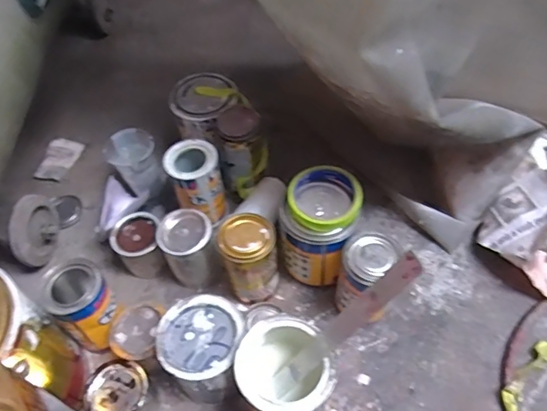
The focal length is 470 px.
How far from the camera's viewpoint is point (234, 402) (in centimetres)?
59.7

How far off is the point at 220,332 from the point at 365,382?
209 millimetres

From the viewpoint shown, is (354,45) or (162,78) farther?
(162,78)

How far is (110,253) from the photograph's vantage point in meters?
0.755

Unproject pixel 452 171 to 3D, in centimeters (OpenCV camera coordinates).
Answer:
(27.1, -5.2, 71.7)

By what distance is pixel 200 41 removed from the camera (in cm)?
111.9

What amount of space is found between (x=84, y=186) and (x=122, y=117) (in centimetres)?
19.4

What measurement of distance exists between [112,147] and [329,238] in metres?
0.394

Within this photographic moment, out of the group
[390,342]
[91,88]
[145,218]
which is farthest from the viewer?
[91,88]

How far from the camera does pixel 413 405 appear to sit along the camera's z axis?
1.971 ft

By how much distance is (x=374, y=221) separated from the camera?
0.770m

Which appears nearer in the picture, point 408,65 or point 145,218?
point 408,65

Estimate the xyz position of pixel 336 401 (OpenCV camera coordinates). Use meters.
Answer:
(0.080, 0.249, 0.607)

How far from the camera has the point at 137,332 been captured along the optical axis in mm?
611

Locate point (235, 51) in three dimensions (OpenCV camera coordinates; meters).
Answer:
(-0.087, -0.352, 1.078)

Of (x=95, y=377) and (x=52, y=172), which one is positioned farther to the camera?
(x=52, y=172)

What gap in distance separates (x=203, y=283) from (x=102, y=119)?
0.455m

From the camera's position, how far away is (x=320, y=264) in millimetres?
668

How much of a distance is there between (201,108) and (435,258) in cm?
42.9

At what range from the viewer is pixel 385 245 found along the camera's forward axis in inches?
22.60

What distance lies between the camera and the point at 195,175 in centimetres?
67.8

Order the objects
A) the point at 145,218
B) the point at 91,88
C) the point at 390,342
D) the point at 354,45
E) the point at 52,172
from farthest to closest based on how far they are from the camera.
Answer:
the point at 91,88 → the point at 52,172 → the point at 145,218 → the point at 390,342 → the point at 354,45

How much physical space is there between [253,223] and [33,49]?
0.378m
